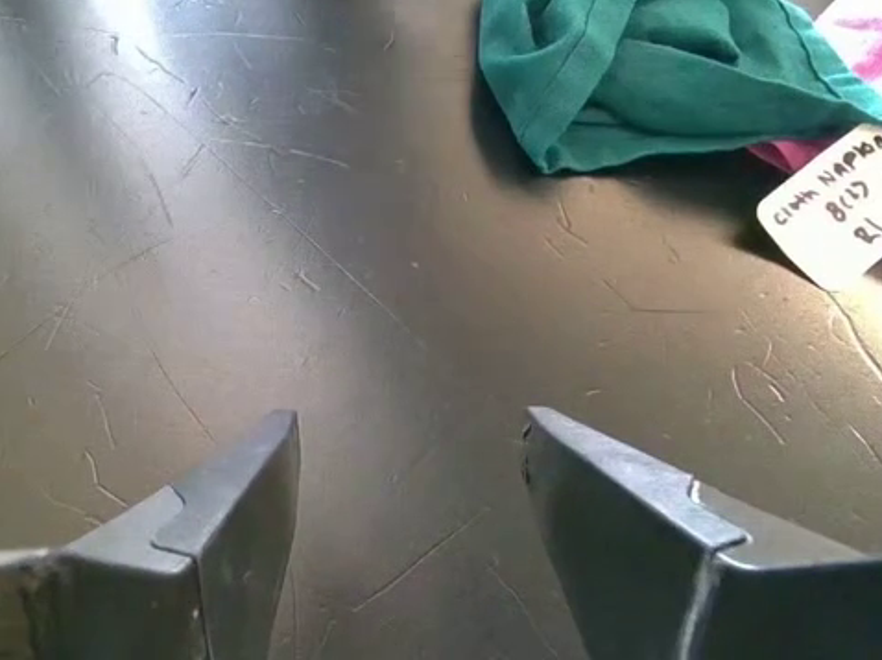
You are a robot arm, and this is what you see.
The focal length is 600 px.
gripper line-up move for the magenta towel at (881, 30): Right 18.2cm / up 8.2cm.
the teal towel at (631, 78) horizontal side vs hand: Right.
the magenta towel at (881, 30) z distance from camera: 22.0cm.
end effector to the teal towel at (631, 78) axial: 10.9cm.
